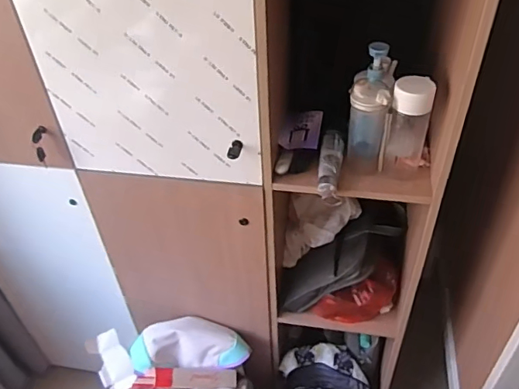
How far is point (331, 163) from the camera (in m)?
0.955
